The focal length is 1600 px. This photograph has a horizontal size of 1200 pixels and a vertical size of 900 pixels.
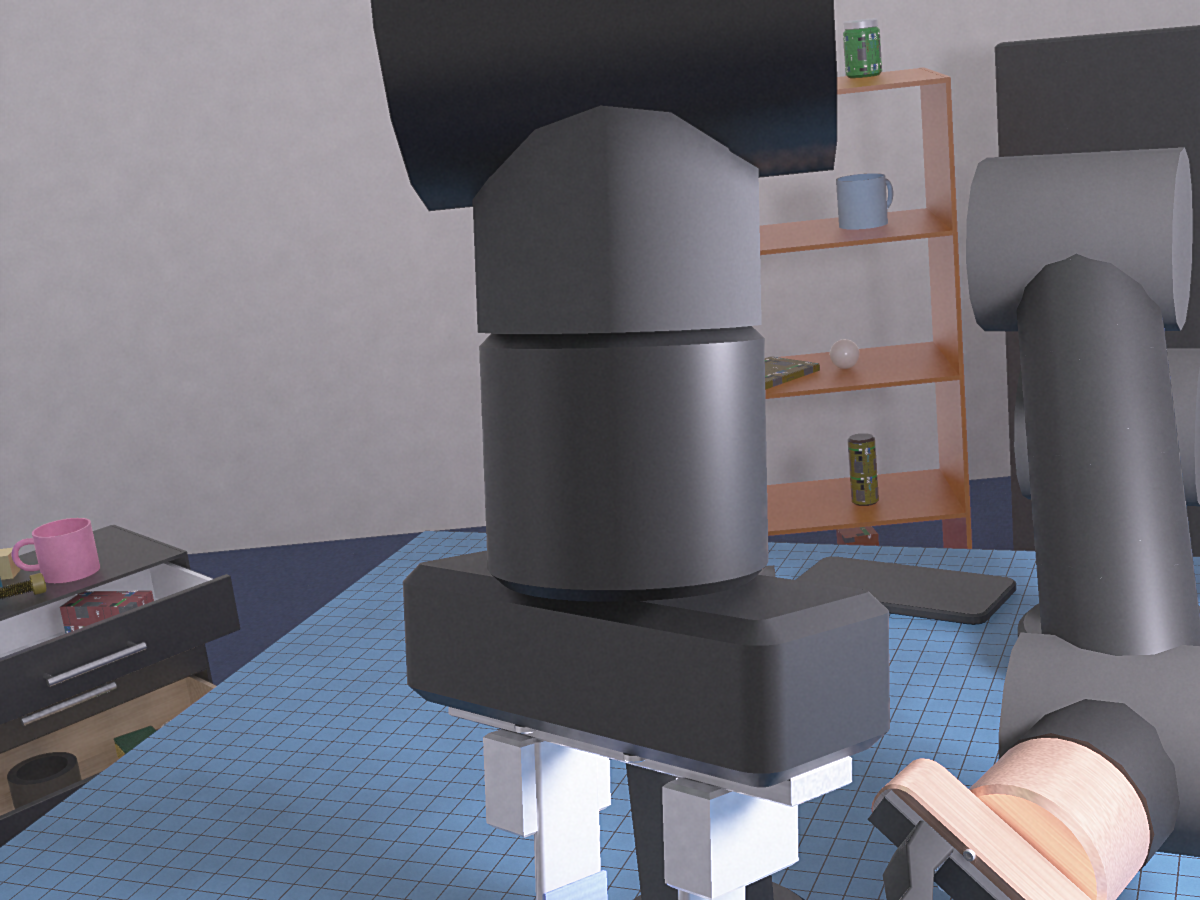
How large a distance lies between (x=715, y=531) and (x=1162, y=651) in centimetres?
46.7

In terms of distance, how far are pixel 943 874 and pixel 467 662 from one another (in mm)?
348

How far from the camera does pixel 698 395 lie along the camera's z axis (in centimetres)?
32.3

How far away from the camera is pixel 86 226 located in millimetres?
3891

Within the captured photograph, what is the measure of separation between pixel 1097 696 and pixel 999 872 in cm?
11.8

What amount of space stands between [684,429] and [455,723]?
2.575 feet

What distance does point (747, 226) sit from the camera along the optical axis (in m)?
0.332

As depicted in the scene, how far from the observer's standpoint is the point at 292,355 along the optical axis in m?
3.971

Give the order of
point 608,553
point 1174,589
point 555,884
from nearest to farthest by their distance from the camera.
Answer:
point 608,553, point 555,884, point 1174,589

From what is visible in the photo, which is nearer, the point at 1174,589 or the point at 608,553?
the point at 608,553

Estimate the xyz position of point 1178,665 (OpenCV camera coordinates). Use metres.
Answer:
(0.258, 0.096, 0.712)

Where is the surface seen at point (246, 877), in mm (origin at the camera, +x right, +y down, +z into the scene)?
(-202, 245, 914)

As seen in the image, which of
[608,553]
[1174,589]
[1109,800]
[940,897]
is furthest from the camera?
[940,897]

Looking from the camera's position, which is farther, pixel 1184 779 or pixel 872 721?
pixel 1184 779

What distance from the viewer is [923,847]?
2.066ft

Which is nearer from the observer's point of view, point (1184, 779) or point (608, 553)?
point (608, 553)

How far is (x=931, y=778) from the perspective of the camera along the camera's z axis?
2.155 ft

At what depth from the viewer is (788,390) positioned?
2950mm

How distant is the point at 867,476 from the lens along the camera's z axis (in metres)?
3.072

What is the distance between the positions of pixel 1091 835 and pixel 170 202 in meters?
3.542

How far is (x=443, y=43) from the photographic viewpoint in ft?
1.008

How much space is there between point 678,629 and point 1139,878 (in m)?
0.594

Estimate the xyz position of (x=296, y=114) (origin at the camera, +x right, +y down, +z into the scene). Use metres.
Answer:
(-0.723, -0.799, 3.799)
